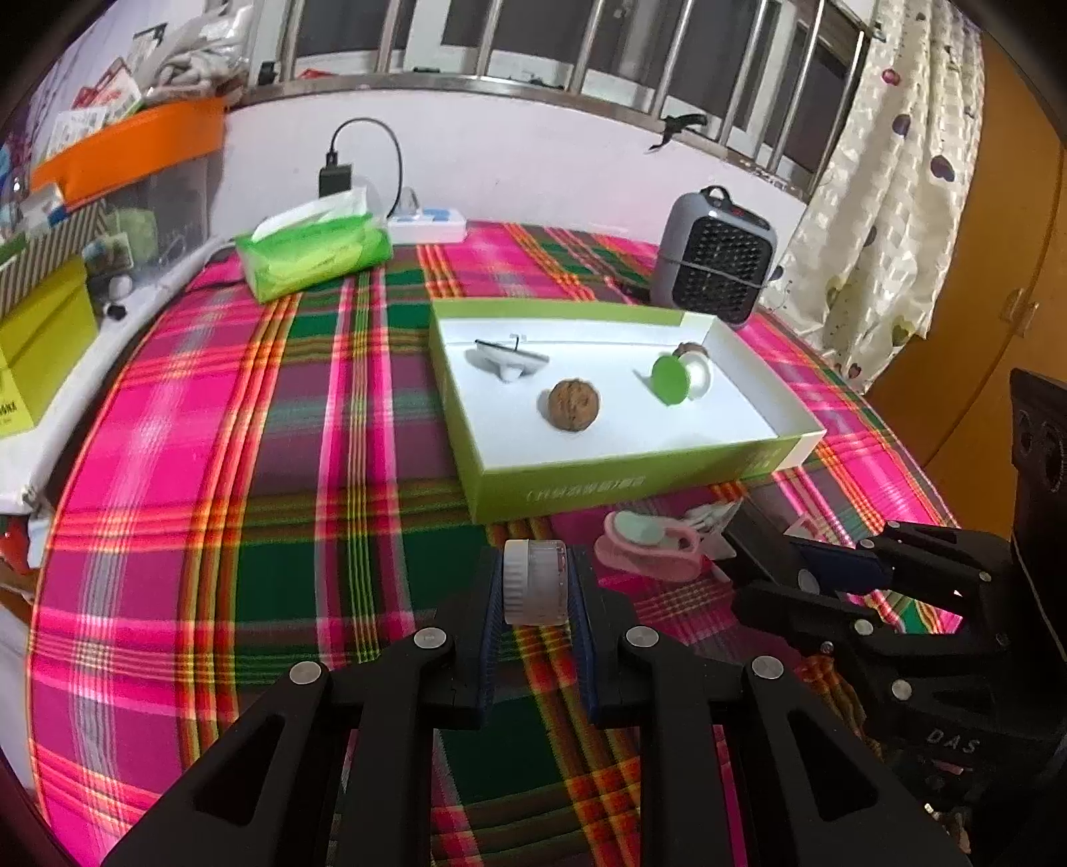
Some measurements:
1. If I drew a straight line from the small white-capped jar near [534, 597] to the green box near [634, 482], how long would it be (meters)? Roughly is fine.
about 0.10 meters
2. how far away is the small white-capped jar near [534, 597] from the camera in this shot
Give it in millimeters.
about 110 millimeters
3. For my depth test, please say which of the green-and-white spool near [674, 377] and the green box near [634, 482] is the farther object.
the green-and-white spool
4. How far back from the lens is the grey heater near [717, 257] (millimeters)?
about 323 millimeters
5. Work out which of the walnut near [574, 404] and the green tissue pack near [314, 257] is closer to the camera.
the walnut
